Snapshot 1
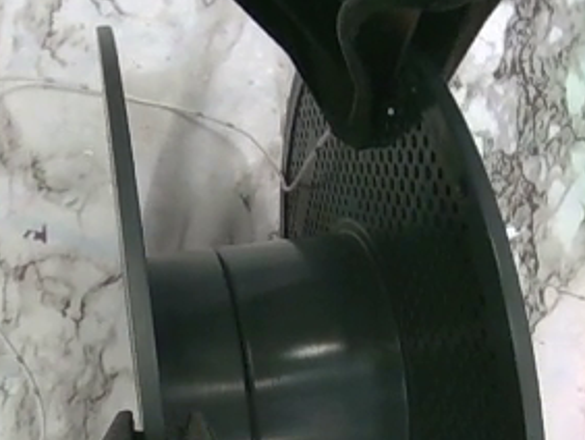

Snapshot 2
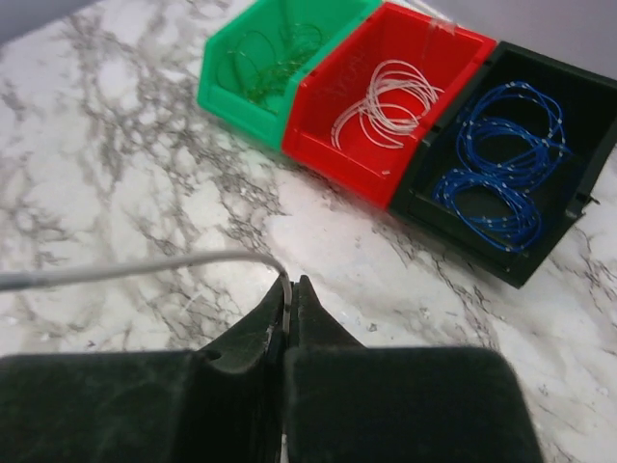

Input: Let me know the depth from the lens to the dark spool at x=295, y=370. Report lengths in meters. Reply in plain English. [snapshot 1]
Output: It's roughly 0.188 m from the lens.
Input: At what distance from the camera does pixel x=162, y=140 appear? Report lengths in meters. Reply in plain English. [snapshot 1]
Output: Somewhere near 0.338 m.
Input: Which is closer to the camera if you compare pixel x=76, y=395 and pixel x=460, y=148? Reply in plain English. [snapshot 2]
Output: Pretty sure it's pixel x=76, y=395.
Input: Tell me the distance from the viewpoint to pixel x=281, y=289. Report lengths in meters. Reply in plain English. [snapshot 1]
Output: Around 0.198 m.
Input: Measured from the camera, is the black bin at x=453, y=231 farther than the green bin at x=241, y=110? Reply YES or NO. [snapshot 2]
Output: NO.
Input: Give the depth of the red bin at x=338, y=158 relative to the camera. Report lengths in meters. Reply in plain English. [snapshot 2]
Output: The camera is 0.338 m from the red bin at x=338, y=158.
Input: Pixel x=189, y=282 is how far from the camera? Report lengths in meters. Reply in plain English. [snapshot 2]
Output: It's roughly 0.345 m from the lens.
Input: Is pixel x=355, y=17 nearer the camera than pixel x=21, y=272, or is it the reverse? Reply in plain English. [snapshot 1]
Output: The nearer one is pixel x=355, y=17.
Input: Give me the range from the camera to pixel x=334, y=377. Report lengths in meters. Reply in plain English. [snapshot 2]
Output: Its depth is about 0.032 m.
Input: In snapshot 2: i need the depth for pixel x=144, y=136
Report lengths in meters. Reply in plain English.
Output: 0.438 m.
